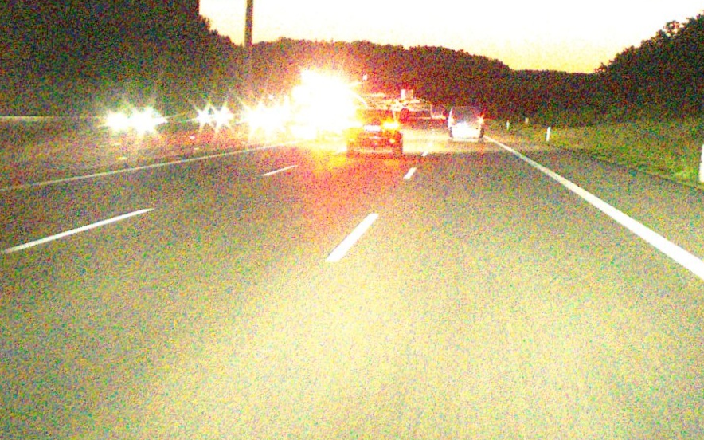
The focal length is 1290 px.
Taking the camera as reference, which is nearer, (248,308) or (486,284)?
(248,308)

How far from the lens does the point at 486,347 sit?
852 cm

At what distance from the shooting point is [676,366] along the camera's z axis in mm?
7807

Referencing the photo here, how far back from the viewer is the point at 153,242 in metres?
15.2

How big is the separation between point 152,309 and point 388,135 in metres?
33.5

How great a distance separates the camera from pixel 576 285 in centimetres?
1159

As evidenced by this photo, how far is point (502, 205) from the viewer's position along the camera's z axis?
2200 centimetres

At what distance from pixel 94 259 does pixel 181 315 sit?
3.76 m

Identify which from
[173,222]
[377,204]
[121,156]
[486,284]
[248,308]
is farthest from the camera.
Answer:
[121,156]

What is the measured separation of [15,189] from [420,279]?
46.8 ft

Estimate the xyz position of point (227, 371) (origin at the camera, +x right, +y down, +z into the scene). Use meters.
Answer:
(-0.72, 0.85, 7.82)

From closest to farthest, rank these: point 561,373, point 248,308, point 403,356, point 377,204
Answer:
point 561,373 → point 403,356 → point 248,308 → point 377,204

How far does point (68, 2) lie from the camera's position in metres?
67.2

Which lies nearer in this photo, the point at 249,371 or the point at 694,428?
the point at 694,428

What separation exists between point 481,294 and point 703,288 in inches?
84.7

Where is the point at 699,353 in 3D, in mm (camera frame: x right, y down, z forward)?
(2268, 836, 8302)

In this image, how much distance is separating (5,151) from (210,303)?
753 inches

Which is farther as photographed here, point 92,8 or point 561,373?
point 92,8

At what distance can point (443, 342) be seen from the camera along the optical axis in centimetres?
874

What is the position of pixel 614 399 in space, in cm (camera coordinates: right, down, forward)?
(142, 93, 697)

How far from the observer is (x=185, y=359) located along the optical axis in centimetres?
814

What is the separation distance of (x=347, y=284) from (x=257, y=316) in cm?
195

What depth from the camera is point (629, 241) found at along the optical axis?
15.8 m
